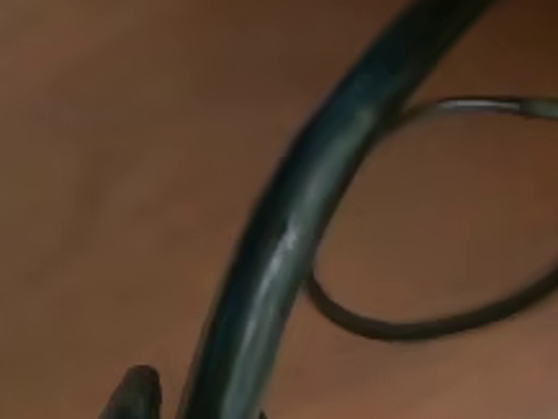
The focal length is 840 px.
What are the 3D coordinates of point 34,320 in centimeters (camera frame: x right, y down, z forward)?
(-14.1, 6.3, 47.6)

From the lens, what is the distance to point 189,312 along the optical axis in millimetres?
469

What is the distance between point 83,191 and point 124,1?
0.14 meters

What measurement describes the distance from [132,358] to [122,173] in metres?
0.11

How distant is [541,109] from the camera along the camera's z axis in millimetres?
486

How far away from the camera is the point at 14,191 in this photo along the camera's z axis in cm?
50.3

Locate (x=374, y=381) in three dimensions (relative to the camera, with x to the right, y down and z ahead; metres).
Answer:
(0.047, 0.087, 0.448)

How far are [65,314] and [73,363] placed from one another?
0.092 ft

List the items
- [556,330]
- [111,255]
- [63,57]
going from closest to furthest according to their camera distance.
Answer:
[556,330], [111,255], [63,57]

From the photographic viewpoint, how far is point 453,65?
0.50 metres

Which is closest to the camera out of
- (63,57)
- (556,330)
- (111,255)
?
(556,330)

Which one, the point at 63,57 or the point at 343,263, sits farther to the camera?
the point at 63,57

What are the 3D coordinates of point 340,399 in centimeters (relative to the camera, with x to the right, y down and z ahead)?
(3.0, 9.6, 44.7)

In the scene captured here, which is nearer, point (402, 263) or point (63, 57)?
point (402, 263)

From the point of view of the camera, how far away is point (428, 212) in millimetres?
473

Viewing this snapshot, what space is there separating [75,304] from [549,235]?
0.26 meters

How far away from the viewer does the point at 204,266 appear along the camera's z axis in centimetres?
47.6

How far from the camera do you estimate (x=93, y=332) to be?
47.1 cm

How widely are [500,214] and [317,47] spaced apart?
0.14 m

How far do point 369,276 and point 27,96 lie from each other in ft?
0.80

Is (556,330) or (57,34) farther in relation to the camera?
(57,34)

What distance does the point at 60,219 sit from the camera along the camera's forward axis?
0.49 metres

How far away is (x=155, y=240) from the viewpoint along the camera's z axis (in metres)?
0.48
